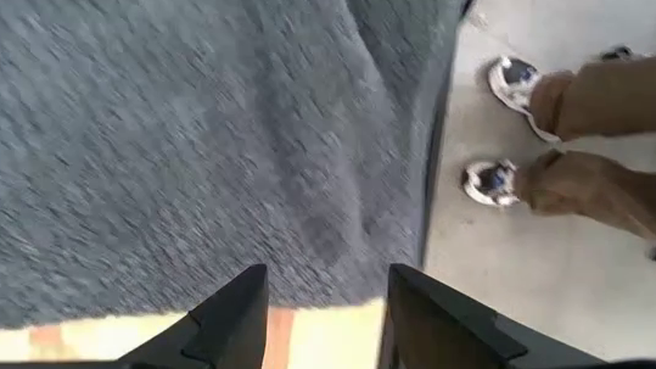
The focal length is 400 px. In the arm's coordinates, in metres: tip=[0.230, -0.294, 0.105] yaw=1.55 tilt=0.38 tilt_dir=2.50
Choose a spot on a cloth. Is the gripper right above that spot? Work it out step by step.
Cloth: at (164, 139)
Spot straight below the gripper: (271, 245)
Error right in the image ≈ -0.054 m
Error up in the image ≈ 0.055 m
Image right, in the arm's axes = (cos(yaw), sin(yaw)) = (cos(1.55), sin(1.55)) = (0.021, 1.000)
Image up, in the arm's axes = (-sin(yaw), cos(yaw)) = (-1.000, 0.021)
Move = error right × image right + error up × image up = -0.054 × (0.021, 1.000) + 0.055 × (-1.000, 0.021) = (-0.056, -0.053) m
Goal = tip + move = (0.230, -0.294) + (-0.056, -0.053) = (0.174, -0.347) m
Length of the move = √((-0.056)² + (-0.053)²) = 0.077 m
Lined up (within 0.02 m)? 0.077 ≥ 0.02, so no
